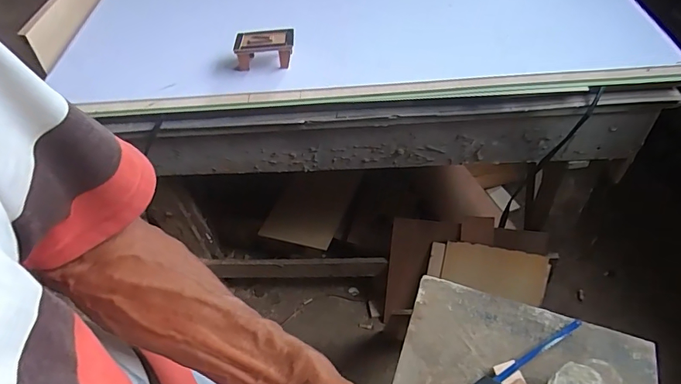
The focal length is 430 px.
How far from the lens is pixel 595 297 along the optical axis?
1275 mm

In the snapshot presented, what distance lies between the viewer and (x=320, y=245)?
1.290m

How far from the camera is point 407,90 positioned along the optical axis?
2.553ft

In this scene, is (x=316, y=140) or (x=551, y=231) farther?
(x=551, y=231)

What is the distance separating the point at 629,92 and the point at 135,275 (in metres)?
0.848

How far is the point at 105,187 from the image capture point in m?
0.290

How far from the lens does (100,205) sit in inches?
11.61

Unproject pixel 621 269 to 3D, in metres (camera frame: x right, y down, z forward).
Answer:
(0.876, 0.243, 1.350)

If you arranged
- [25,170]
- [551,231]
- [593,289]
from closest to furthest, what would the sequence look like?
[25,170], [551,231], [593,289]

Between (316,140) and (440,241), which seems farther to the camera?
(440,241)

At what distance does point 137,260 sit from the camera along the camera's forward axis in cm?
31.0

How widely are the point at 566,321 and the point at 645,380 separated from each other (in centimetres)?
11.7

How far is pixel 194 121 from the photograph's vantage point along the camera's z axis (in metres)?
0.810

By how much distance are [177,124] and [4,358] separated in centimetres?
68.8

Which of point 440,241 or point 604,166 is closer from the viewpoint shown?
point 604,166

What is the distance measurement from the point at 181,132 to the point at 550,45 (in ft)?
3.313

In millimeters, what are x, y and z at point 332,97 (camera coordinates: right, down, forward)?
(-15, -171, 786)

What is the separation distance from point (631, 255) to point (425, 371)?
1130 millimetres

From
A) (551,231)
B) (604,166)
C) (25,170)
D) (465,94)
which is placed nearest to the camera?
(25,170)

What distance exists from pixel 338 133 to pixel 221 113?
0.220m

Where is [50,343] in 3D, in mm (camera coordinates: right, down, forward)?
(-143, 74, 213)

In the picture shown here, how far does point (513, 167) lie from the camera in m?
1.526

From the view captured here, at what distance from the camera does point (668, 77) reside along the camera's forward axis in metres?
0.764
